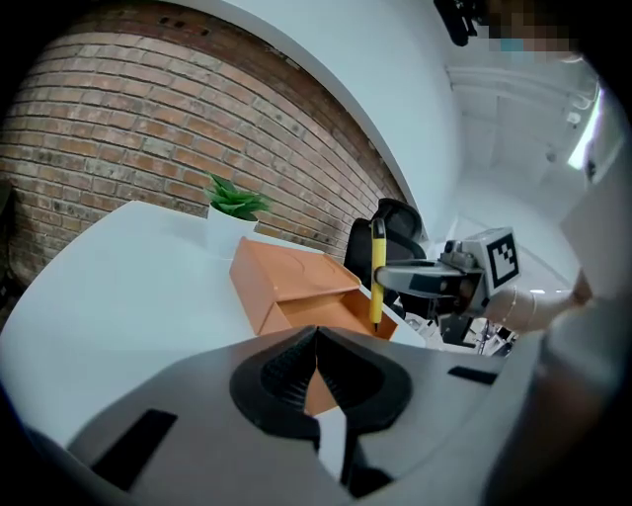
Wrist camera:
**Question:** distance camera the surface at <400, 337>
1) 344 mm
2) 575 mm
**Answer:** 1

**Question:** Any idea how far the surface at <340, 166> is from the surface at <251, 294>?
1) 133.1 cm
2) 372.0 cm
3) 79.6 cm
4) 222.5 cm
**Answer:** 3

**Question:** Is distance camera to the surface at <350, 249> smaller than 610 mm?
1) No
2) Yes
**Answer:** 1

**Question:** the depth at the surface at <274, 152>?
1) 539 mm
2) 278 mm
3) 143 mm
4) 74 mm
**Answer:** 1

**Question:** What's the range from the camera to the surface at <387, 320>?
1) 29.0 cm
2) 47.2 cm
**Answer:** 1

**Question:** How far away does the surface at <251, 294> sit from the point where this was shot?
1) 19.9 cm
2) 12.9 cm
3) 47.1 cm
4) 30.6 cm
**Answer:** 1

